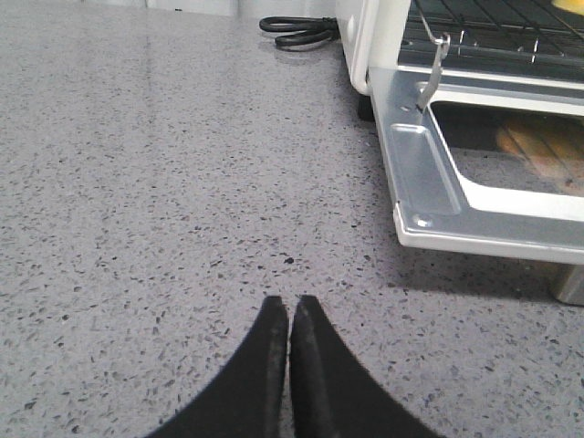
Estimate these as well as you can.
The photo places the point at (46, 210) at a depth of 0.213 m.
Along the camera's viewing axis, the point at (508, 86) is 0.287 m out.
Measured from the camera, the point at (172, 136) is 0.283 m away.
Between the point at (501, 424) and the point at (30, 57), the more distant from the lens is the point at (30, 57).
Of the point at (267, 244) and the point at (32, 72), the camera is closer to the point at (267, 244).
